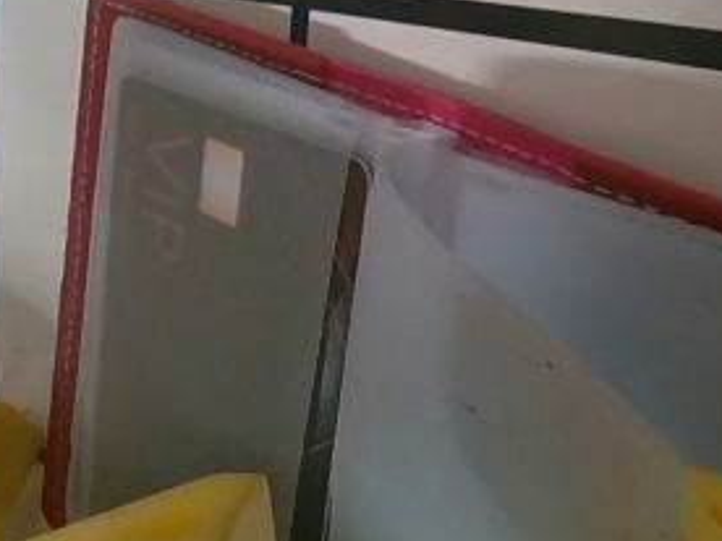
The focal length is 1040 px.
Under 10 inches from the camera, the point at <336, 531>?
yes
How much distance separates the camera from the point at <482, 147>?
4.7 inches
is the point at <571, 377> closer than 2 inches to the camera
no
